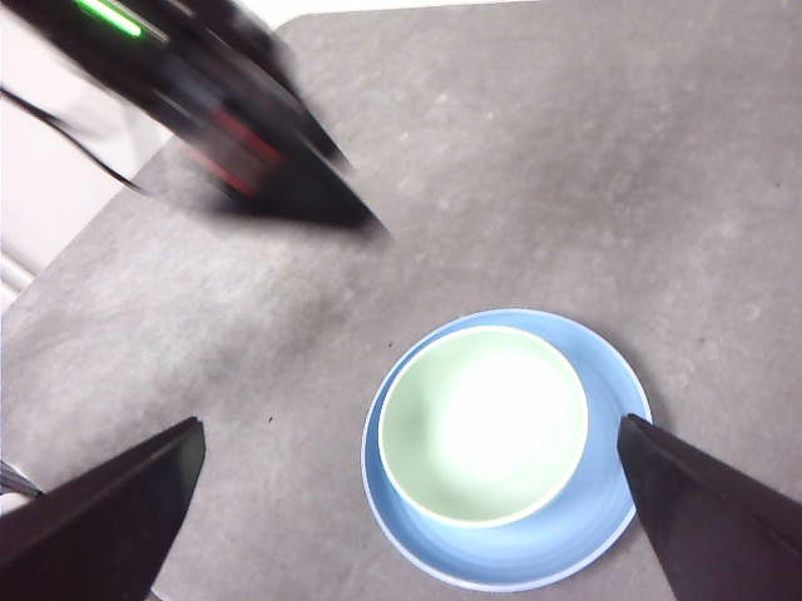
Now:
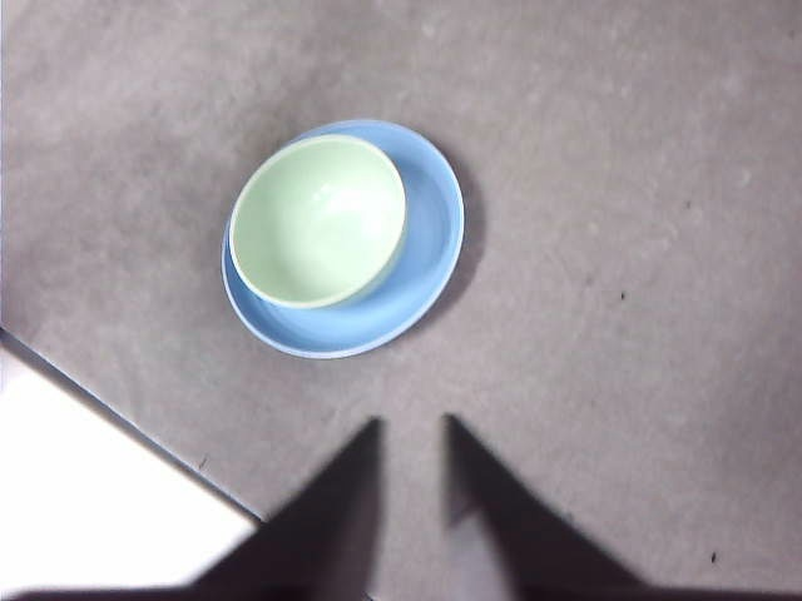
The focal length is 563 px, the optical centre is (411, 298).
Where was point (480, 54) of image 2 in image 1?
[490, 220]
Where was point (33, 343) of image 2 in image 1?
hidden
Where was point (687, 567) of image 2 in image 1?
out of view
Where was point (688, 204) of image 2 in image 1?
[701, 341]
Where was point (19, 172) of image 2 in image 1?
[77, 341]
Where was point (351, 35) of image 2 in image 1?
[377, 212]
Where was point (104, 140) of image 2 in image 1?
[156, 310]
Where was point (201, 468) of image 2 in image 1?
out of view
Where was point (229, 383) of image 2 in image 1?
[244, 541]
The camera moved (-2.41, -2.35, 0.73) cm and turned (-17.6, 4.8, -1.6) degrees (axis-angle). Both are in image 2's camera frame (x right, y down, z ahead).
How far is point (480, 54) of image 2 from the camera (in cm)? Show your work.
In image 1: (490, 220)
Lens distortion: small
Without the rotation = (490, 220) rotated by (17.6, -4.8, 1.6) degrees = (452, 33)
Parallax in x = 452 - 480 = -28 px
Pixels from centre = 452 - 411 = 41 px
Depth = (focal length * move right - pixels from centre * move ahead) / parallax = (563 * (-2.41) - 41 * 0.73) / (-28) = (-1356.83 - 29.93) / (-28) = -1386.76 / (-28) = 49.5 cm
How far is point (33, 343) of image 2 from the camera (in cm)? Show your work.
In image 1: hidden, so can't triangulate
Depth by eye ~ 51.2 cm
